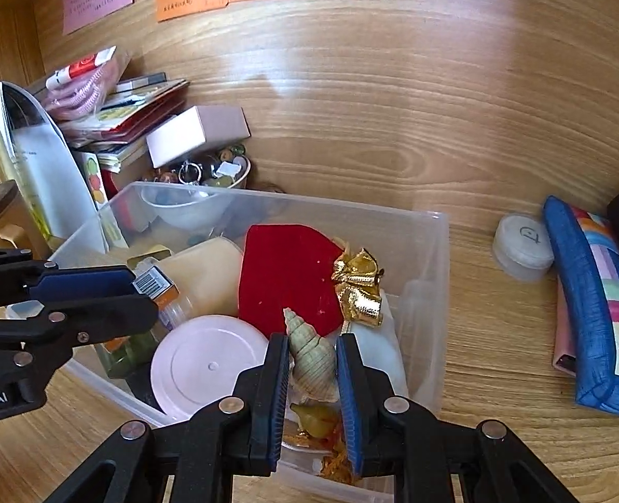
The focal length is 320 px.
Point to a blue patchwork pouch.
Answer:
(610, 315)

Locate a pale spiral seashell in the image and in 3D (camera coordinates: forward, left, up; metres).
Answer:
[312, 354], at (0.114, -0.001, -0.038)

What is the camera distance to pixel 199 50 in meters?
0.26

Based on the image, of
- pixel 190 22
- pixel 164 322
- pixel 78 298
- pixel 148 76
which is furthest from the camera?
pixel 148 76

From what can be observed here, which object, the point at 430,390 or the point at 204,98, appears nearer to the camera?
the point at 430,390

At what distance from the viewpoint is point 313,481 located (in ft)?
0.28

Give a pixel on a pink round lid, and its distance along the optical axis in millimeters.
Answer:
[205, 362], 135 millimeters

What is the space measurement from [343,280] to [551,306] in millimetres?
204

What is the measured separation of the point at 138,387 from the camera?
0.16m

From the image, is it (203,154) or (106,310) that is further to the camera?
(203,154)

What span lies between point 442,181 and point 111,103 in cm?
32.7

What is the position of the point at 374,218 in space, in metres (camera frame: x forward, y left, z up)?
(0.199, -0.041, 0.021)

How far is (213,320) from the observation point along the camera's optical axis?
0.15 m

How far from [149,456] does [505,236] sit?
29.5 centimetres

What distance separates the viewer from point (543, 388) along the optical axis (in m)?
0.17

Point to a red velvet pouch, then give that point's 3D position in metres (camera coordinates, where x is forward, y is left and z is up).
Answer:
[288, 274], at (0.172, 0.011, -0.012)

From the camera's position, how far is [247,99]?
288 millimetres

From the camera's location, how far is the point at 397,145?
0.27 m

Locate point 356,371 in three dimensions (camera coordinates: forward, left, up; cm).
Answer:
(9.4, -1.5, -3.7)

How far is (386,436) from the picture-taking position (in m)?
0.07

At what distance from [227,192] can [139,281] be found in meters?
0.10

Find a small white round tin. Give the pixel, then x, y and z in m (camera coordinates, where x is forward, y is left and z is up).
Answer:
(519,245), at (0.238, -0.185, 0.007)
